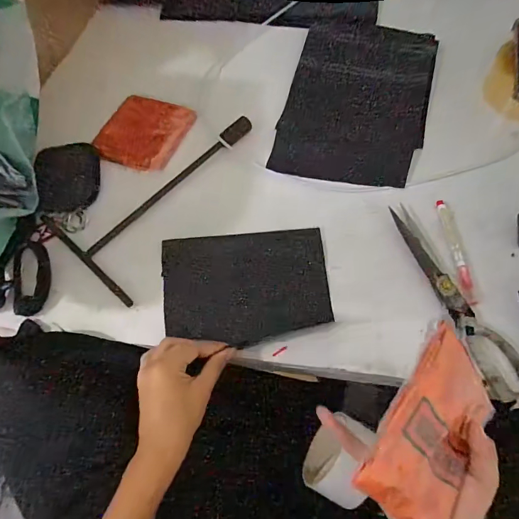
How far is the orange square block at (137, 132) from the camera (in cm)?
57.3
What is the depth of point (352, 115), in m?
0.578
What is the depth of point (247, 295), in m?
0.458
